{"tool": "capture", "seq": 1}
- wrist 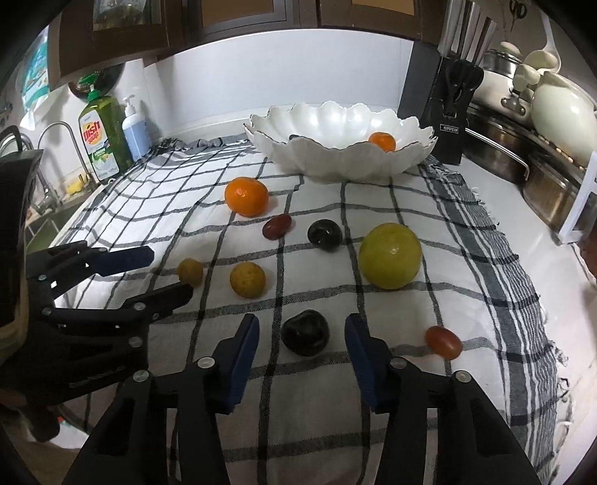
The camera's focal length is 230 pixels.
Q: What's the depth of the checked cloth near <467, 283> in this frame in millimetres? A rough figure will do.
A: ~161 millimeters
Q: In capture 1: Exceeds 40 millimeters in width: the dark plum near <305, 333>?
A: no
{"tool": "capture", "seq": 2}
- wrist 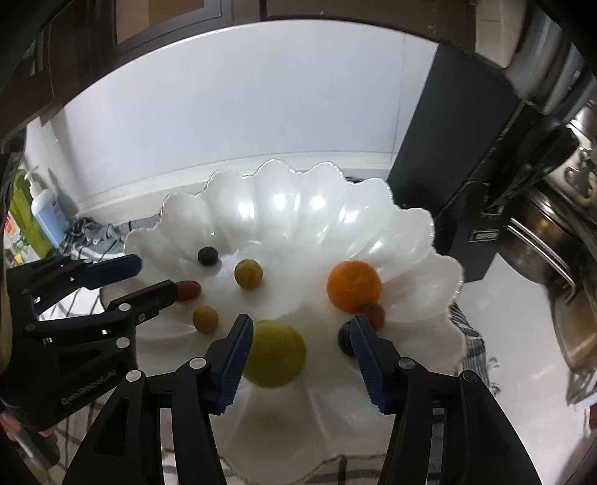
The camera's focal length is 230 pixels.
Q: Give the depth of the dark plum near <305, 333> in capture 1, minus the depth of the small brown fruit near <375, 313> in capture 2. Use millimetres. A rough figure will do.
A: -33 millimeters
